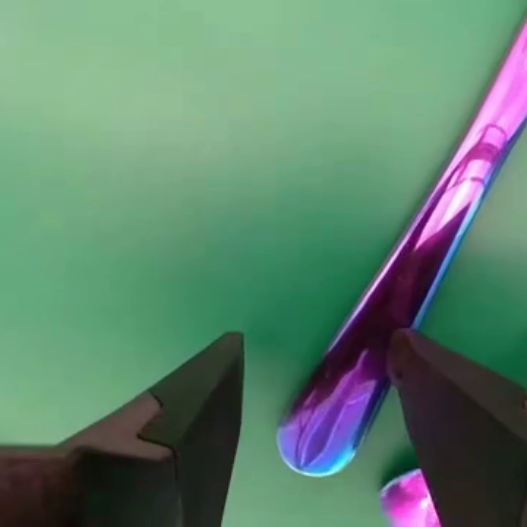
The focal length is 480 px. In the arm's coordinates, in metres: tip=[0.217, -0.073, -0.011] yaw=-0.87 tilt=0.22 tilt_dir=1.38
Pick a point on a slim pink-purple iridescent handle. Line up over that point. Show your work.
Slim pink-purple iridescent handle: pixel (422, 264)
Where the gripper would land: (323, 346)
Offset right in the image: about 0.021 m
Offset up in the image: about 0.020 m
Image right, in the arm's axes = (cos(yaw), sin(yaw)) = (cos(-0.87), sin(-0.87)) = (0.645, -0.764)
Image up, in the arm's axes = (-sin(yaw), cos(yaw)) = (0.764, 0.645)
Move = offset right * image right + offset up * image up = 0.021 * (0.645, -0.764) + 0.020 * (0.764, 0.645) = (0.029, -0.003) m
New position = tip + move = (0.217, -0.073) + (0.029, -0.003) = (0.246, -0.076) m
Distance to move = sqrt(0.029^2 + (-0.003)^2) = 0.029 m
Already lined up (within 0.02 m)? 0.029 >= 0.02, so no
